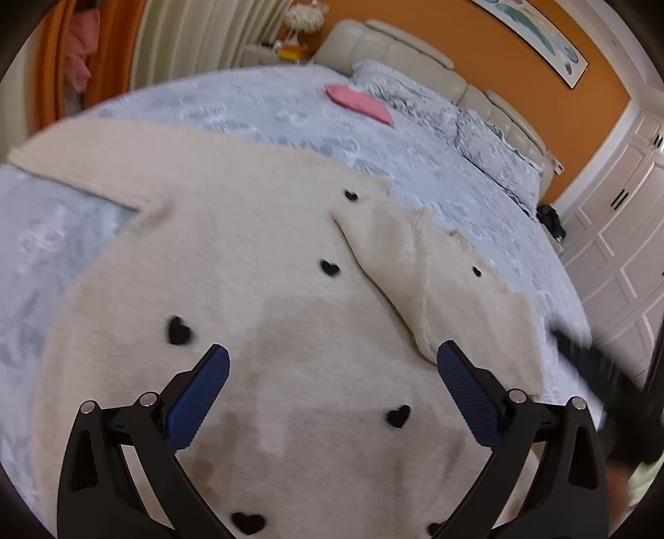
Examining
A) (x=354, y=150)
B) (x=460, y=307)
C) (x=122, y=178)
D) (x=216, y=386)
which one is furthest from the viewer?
(x=354, y=150)

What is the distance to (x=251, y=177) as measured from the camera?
256mm

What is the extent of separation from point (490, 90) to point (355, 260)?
1.846 metres

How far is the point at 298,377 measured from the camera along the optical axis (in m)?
0.156

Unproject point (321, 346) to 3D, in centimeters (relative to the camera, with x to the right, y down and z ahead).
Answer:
(-0.7, 5.4, 17.6)

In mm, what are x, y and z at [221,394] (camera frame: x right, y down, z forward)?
(-65, 74, 128)

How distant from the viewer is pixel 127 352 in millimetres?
113

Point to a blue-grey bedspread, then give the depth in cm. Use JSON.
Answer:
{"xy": [232, 103], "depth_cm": 36.7}

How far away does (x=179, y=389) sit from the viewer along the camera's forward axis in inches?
2.75

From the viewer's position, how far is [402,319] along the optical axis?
22.5 centimetres

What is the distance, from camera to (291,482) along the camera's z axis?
0.362 ft

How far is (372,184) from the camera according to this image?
358 millimetres

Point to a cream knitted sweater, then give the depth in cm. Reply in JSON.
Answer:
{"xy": [256, 256], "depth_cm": 19.9}

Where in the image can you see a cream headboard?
[394,50]

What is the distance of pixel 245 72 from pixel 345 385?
31.45 inches

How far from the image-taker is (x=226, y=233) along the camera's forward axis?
0.200 meters

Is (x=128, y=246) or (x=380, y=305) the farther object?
(x=380, y=305)

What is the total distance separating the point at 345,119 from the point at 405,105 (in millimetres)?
698

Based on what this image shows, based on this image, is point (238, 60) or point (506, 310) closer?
point (506, 310)

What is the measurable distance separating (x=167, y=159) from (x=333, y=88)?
640mm
